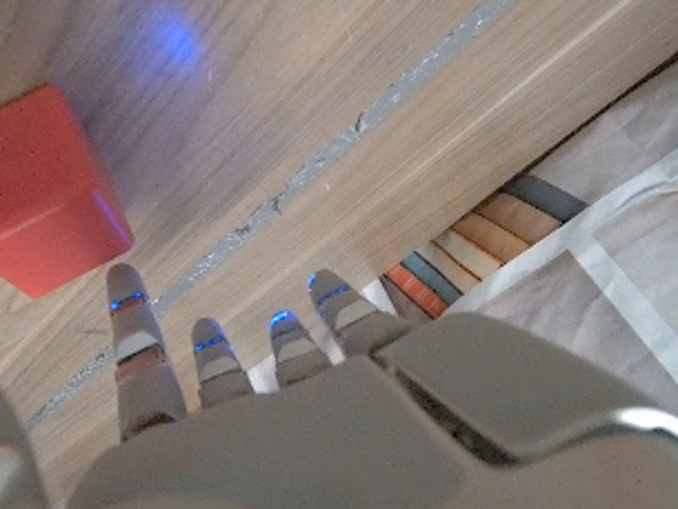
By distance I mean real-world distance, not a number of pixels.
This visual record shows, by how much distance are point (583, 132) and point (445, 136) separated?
0.18 metres

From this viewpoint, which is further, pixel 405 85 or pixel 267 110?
pixel 405 85

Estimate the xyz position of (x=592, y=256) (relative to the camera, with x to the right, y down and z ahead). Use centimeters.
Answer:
(18.7, 0.3, 44.7)

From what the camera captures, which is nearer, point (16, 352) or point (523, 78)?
point (16, 352)

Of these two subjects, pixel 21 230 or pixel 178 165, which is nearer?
pixel 21 230

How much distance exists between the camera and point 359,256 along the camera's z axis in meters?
0.44

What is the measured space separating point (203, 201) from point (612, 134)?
0.35 meters

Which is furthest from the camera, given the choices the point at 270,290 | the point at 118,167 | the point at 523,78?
the point at 270,290

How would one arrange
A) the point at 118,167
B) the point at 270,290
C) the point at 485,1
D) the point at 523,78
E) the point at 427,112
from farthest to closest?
the point at 270,290 → the point at 523,78 → the point at 427,112 → the point at 485,1 → the point at 118,167

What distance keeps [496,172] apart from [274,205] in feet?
0.76

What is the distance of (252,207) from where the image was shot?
0.27m

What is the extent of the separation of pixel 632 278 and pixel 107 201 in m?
0.41

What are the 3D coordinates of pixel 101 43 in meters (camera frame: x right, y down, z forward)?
(-0.073, -0.060, 0.142)

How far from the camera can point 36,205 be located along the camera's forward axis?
0.403ft

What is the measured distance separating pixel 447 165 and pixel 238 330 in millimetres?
207

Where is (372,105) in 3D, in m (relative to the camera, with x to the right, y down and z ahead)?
(0.013, -0.067, 0.261)

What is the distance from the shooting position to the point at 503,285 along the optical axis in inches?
18.56

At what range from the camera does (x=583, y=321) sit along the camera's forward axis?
447mm

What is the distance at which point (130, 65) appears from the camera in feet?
0.51

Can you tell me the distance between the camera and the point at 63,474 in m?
0.53

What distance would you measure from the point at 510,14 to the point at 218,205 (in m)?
0.16

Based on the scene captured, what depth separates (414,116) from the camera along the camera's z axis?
0.962 ft

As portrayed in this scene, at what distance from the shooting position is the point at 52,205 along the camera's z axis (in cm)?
12.4
